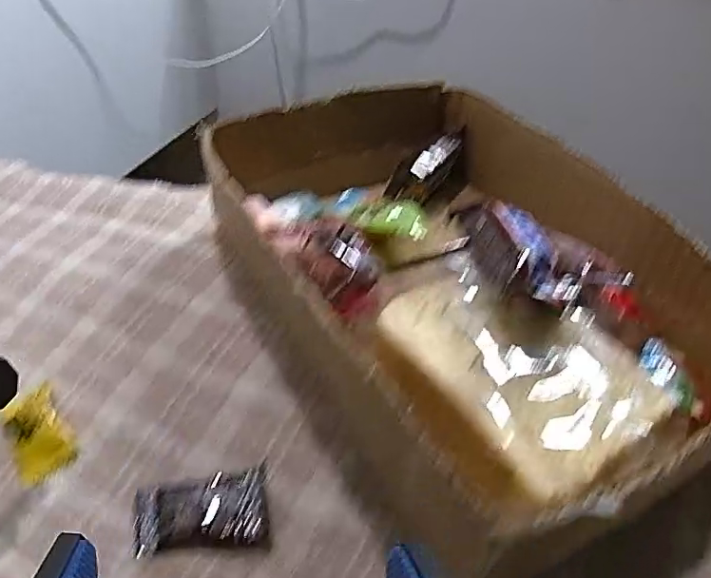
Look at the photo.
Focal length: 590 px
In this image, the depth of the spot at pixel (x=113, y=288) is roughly 0.295m.
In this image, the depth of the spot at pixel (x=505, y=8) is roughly 0.587m.
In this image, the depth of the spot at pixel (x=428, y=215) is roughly 0.339m.
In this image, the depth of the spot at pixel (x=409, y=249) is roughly 0.313m.
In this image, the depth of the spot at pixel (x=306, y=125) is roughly 0.331m.
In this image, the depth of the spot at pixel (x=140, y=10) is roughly 0.611m.
